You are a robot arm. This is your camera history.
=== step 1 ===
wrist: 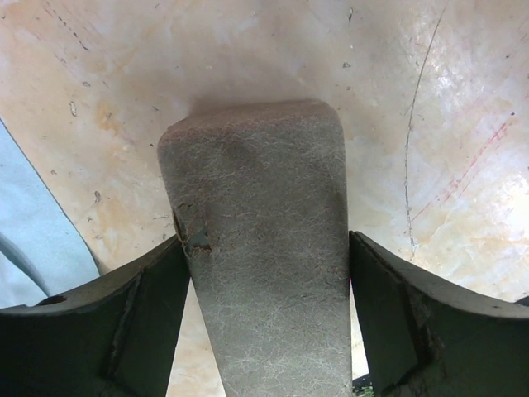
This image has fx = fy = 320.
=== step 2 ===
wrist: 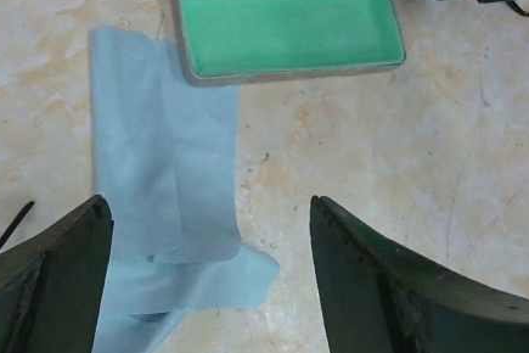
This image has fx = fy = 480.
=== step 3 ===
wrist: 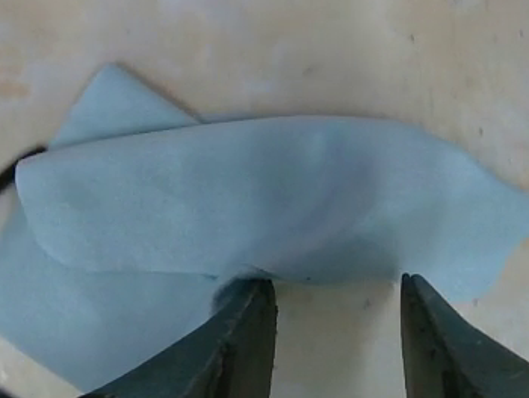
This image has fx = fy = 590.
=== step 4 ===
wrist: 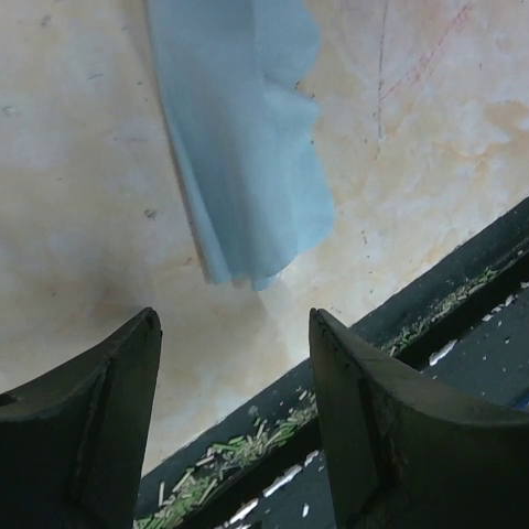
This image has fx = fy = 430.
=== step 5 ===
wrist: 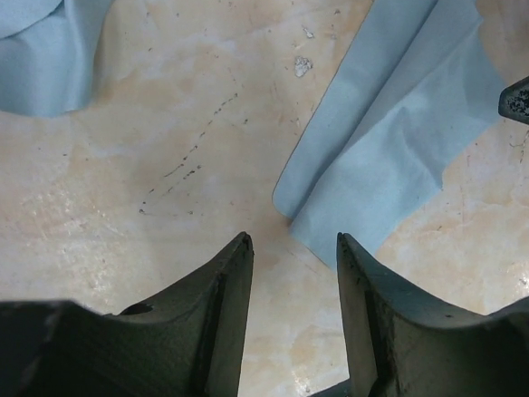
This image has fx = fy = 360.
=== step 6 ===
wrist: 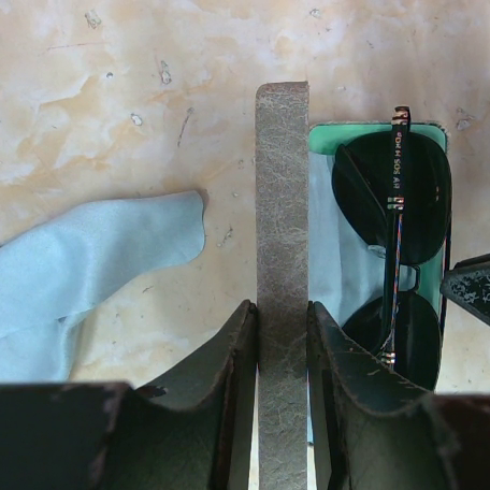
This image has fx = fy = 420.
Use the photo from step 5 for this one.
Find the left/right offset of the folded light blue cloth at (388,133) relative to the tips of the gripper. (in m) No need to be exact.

right 0.04

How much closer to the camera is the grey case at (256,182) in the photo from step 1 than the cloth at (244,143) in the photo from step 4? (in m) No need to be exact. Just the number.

0.03

